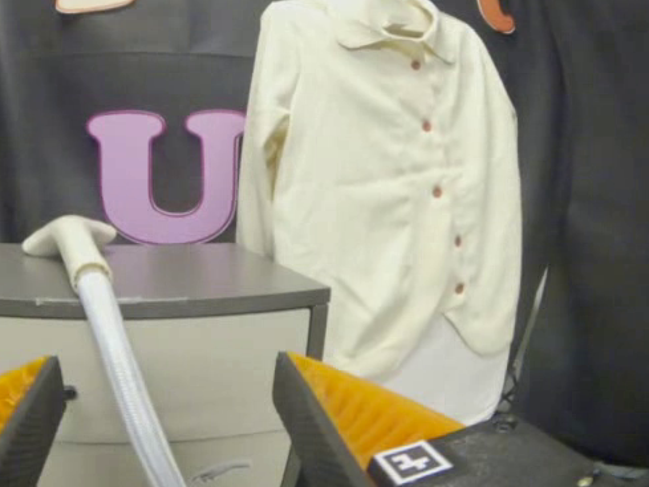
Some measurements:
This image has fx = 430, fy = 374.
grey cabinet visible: yes
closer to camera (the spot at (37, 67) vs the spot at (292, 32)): the spot at (292, 32)
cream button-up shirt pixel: (388, 182)
